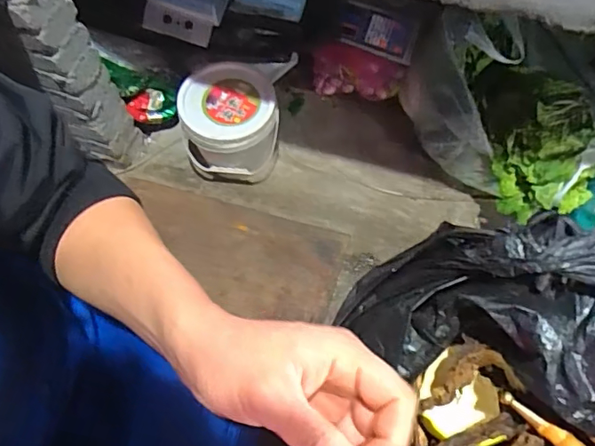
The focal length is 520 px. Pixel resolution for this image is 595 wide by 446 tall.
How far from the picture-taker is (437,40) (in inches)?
44.46

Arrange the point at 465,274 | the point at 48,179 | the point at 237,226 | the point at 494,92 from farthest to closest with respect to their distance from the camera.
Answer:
1. the point at 237,226
2. the point at 494,92
3. the point at 48,179
4. the point at 465,274

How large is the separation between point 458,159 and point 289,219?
421mm

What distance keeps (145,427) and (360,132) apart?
109.2 cm

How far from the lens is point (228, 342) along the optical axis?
27.2cm

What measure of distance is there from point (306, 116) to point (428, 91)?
0.357m

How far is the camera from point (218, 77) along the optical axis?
123.9cm

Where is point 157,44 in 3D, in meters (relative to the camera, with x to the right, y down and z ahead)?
(-0.341, -0.435, 1.274)

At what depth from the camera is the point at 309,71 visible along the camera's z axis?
4.779 ft

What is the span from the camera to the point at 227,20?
1187 millimetres

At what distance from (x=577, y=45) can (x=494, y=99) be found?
0.230 metres

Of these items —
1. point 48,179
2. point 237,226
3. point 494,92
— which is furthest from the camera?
point 237,226

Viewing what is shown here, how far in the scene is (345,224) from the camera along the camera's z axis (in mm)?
1269

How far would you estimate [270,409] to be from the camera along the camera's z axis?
0.805 ft

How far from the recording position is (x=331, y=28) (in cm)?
125.0

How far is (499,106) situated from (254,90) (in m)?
0.555

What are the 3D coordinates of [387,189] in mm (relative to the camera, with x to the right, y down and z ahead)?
(224, -83, 1297)

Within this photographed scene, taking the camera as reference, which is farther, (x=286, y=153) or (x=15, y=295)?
(x=286, y=153)

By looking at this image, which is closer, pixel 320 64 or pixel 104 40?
pixel 104 40

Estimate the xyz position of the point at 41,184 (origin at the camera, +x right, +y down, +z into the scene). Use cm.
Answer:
(-17.7, -2.7, 36.0)

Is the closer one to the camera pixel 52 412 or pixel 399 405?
pixel 399 405

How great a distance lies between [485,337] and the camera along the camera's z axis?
303 millimetres

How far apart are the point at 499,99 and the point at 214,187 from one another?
71.4 cm
